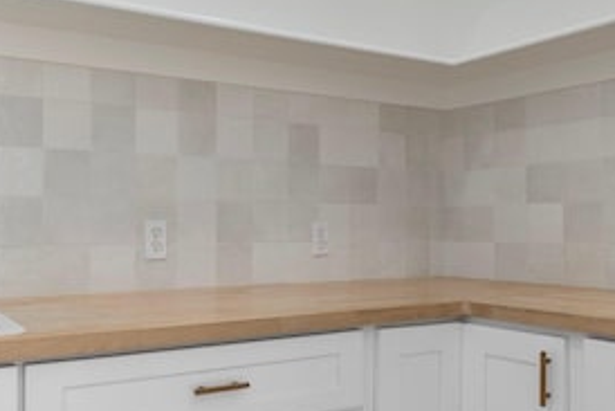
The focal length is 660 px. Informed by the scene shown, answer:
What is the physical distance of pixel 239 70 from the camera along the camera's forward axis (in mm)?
2132

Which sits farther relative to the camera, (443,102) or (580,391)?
(443,102)

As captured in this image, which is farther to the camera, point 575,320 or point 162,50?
point 162,50

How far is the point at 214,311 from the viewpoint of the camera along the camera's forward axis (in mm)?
1495

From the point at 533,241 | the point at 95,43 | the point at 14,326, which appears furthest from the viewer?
the point at 533,241

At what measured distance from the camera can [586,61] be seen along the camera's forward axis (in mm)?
2219

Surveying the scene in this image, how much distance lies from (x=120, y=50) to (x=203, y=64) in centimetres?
27

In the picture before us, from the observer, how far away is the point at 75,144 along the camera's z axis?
182 centimetres

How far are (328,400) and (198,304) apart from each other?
395 millimetres

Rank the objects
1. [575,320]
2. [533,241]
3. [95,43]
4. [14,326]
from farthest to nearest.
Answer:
[533,241] → [95,43] → [575,320] → [14,326]

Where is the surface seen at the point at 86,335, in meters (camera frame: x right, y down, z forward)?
(-0.41, 0.24, 1.16)

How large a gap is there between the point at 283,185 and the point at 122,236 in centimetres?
59

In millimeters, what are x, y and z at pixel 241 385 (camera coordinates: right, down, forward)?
(-144, 379, 1373)

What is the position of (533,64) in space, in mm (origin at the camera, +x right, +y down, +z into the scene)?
(730, -462, 2313)

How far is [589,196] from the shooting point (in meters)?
2.20

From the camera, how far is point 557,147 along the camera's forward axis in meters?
2.29

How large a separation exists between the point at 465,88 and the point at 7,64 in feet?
5.38

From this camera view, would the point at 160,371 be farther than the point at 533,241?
No

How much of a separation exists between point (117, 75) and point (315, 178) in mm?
758

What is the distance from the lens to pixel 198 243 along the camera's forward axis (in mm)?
2034

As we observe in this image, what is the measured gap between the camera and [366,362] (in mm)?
1606

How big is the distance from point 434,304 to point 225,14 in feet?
3.46

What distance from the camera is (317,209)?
7.56 feet
